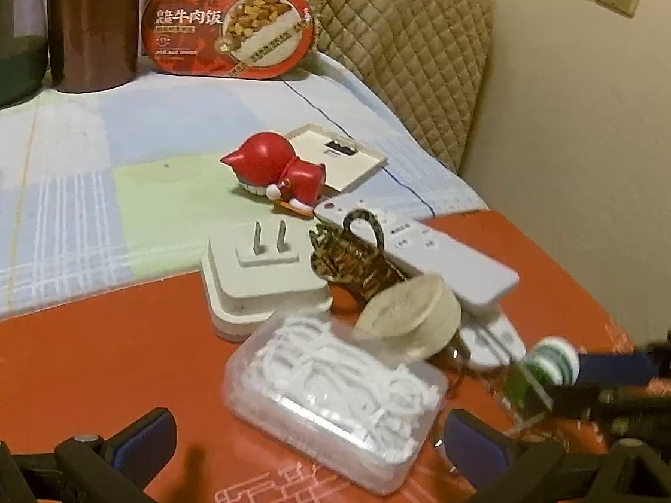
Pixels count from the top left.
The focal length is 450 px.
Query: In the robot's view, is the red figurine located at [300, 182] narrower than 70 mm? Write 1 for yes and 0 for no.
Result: 1
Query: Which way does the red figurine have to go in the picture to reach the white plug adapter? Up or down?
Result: down
